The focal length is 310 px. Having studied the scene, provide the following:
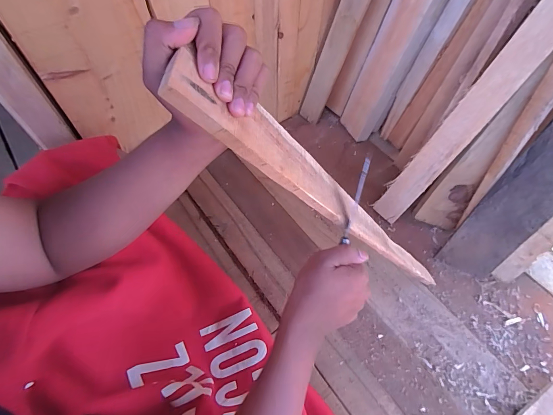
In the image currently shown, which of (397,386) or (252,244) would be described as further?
(252,244)

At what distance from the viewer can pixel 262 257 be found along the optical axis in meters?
0.63

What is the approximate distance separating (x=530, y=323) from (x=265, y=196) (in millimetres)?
578

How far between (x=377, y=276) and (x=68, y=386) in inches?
20.46

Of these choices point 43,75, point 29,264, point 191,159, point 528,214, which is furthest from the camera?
point 528,214

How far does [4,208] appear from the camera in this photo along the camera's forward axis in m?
0.33

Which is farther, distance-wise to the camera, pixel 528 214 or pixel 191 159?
pixel 528 214

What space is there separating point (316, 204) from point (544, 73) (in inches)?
16.57

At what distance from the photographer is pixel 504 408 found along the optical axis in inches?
20.07

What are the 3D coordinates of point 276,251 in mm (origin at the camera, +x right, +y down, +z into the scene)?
(0, 91, 637)

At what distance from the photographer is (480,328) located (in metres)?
0.58

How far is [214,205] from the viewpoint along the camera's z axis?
27.12 inches

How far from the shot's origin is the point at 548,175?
0.47 m

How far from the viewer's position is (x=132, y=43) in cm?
47.6

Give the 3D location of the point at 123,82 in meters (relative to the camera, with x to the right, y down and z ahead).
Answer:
(-0.251, -0.206, 0.508)

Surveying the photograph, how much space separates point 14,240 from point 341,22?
69.1 cm

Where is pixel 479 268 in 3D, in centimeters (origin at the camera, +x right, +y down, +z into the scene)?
(39.7, 11.9, 60.6)

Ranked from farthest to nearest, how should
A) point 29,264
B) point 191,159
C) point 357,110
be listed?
1. point 357,110
2. point 29,264
3. point 191,159

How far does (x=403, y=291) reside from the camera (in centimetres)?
60.8

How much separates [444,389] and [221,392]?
37.2 centimetres

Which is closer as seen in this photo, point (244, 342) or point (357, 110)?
point (244, 342)

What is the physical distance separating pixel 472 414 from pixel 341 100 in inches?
28.10

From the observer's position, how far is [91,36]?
435 millimetres
